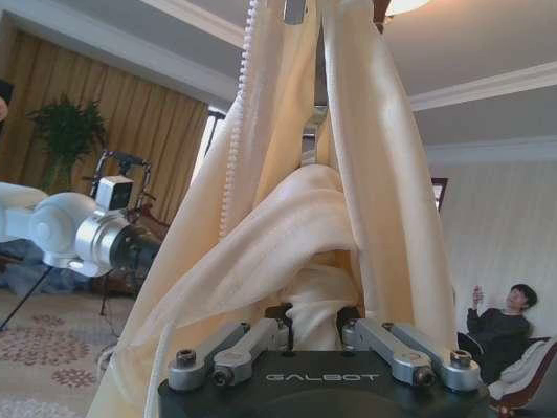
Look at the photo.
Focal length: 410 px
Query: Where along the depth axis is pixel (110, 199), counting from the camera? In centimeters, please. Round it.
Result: 55cm
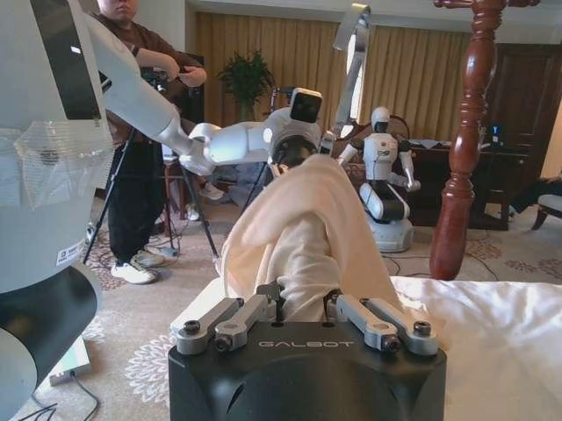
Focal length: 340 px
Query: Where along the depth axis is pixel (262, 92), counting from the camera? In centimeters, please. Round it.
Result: 439cm
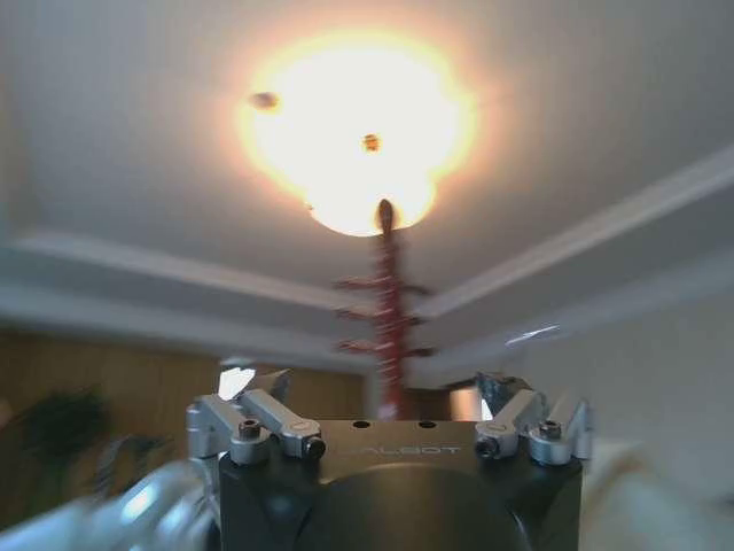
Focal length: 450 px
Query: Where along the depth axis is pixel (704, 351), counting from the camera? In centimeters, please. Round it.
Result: 304cm
